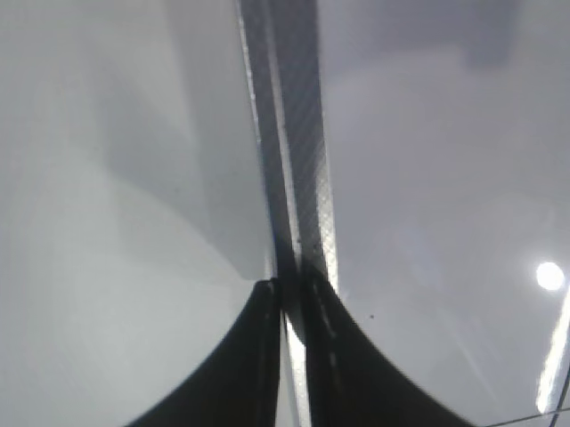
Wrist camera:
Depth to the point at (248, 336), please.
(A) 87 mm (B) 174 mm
A

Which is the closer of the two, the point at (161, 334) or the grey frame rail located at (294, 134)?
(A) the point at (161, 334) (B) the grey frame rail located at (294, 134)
B

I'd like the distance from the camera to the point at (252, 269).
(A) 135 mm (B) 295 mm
A

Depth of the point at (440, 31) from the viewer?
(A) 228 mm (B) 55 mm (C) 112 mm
C

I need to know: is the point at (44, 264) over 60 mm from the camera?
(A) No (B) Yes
B

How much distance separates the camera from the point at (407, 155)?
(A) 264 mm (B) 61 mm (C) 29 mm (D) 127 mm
D

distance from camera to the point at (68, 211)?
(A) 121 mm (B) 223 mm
A

